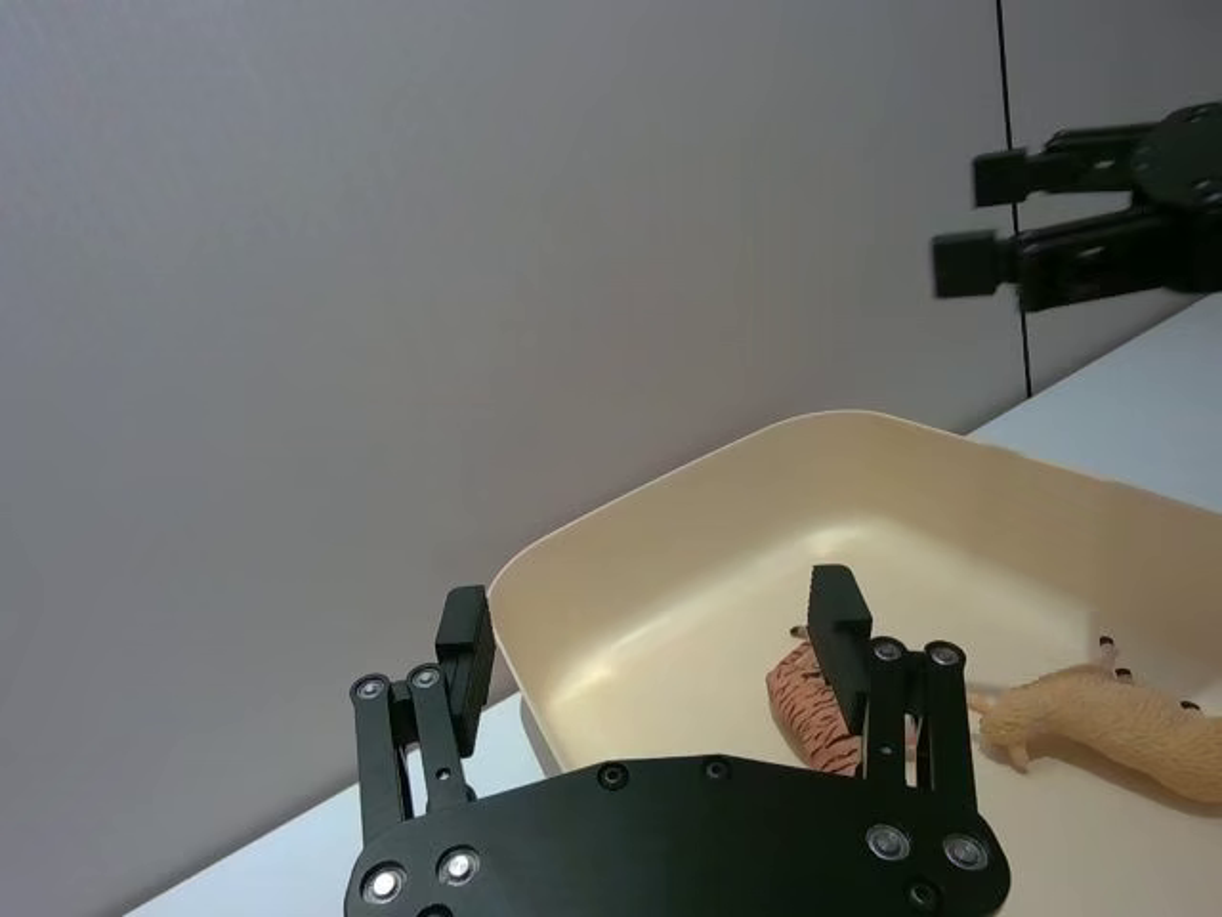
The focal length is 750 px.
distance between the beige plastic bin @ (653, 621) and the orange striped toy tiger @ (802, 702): 10.8 centimetres.
